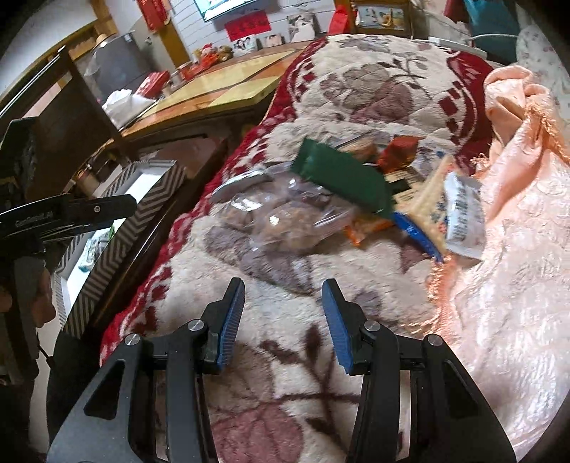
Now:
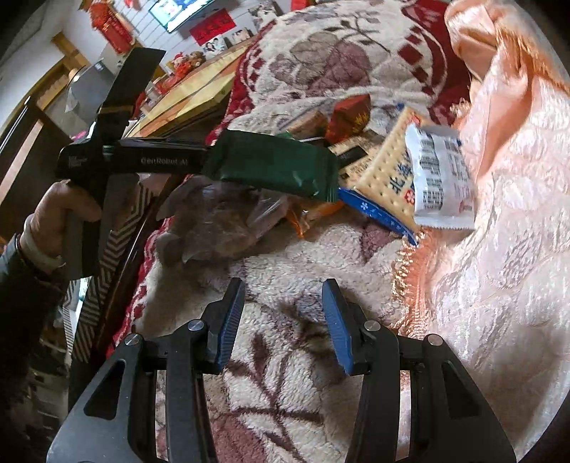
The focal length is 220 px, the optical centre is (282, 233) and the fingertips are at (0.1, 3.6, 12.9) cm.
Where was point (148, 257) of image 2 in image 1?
[175, 239]
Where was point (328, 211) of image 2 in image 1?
[379, 228]
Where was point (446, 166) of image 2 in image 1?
[471, 209]
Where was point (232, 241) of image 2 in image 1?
[300, 237]
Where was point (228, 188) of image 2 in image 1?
[300, 189]
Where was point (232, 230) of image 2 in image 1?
[301, 228]
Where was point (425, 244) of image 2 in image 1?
[450, 265]
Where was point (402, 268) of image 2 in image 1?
[435, 279]
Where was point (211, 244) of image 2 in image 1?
[279, 236]
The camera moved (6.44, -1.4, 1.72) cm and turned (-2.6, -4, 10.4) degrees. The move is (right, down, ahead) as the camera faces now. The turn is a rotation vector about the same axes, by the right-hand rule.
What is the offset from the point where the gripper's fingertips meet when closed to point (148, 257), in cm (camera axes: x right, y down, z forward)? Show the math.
Match in image 1: (175, 239)
Lens distortion: too large to triangulate
Estimated depth ≈ 26.1 cm
Right of the camera ≈ -18.6 cm
Down from the camera ≈ 3.4 cm
Offset = (right, down, depth) − fingertips = (-18.6, 3.4, 26.1) − (0.1, 3.6, 12.9) = (-18.7, -0.2, 13.2) cm
Between the fingers? no
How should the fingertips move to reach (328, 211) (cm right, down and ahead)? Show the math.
Match in image 1: (379, 228)
Lens distortion: too large to triangulate
Estimated depth ≈ 16.6 cm
Right of the camera = (x − centre x) × depth / focal length = (328 − 282) × 16.6 / 220 = 3.5 cm
Down from the camera = (y − centre y) × depth / focal length = (211 − 233) × 16.6 / 220 = -1.7 cm
Offset = (right, down, depth) − fingertips = (3.5, -1.7, 16.6) − (0.1, 3.6, 12.9) = (3.4, -5.3, 3.7) cm
Between the fingers? no
